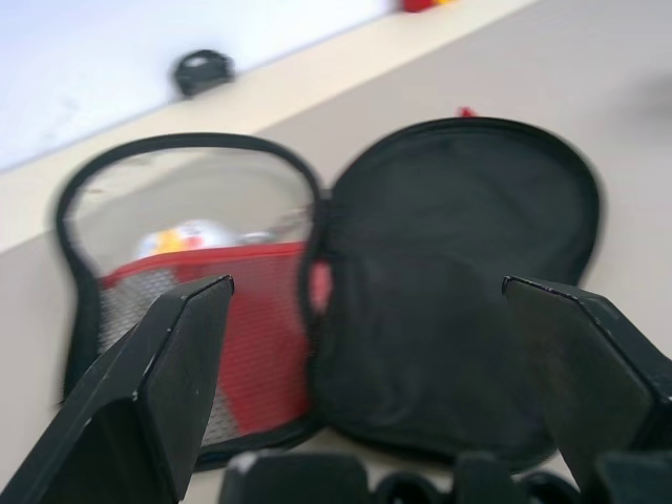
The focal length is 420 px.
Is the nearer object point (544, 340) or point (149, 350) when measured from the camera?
point (149, 350)

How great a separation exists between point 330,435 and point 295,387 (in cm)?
2.8

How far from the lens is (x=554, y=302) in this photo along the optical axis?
0.083 meters

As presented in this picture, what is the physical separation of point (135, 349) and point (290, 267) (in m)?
0.189

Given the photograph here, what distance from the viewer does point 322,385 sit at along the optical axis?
203mm

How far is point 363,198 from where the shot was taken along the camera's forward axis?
0.306 meters

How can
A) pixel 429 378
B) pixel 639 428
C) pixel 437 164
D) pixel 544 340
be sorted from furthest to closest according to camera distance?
1. pixel 437 164
2. pixel 429 378
3. pixel 544 340
4. pixel 639 428

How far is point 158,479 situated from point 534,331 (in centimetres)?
7.8

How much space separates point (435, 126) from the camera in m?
0.343

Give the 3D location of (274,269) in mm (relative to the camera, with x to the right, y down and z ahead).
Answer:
(-37, 9, 251)

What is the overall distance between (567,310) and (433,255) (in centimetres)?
18.1

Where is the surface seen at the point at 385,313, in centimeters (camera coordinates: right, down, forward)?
(2.8, 3.3, 23.3)

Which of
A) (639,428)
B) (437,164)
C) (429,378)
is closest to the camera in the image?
(639,428)

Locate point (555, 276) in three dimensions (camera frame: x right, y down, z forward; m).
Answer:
(0.125, 0.012, 0.235)

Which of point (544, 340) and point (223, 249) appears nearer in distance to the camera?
point (544, 340)

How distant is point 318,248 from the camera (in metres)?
0.269

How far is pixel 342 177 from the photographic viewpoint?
329mm

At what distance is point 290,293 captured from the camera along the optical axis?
24.3 cm

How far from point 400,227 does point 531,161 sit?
0.369 feet

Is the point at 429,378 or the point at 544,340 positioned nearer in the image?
the point at 544,340

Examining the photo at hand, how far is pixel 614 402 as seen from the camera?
2.57 inches

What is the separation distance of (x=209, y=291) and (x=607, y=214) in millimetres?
288

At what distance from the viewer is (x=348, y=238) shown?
27.5 centimetres
